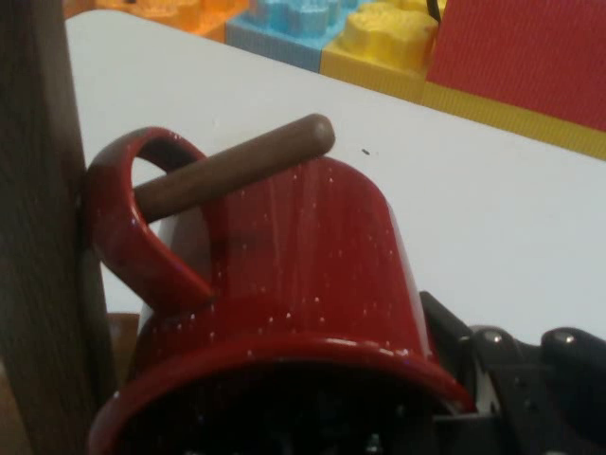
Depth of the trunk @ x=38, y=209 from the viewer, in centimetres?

That's 12.3 centimetres.

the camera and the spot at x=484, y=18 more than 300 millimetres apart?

yes

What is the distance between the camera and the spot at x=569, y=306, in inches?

Roughly 13.4 inches from the viewpoint.

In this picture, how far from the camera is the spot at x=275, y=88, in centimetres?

That's 50.1 centimetres.

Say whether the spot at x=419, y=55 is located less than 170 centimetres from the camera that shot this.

yes

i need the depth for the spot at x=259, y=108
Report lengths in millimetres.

The camera is 473 millimetres from the spot at x=259, y=108.

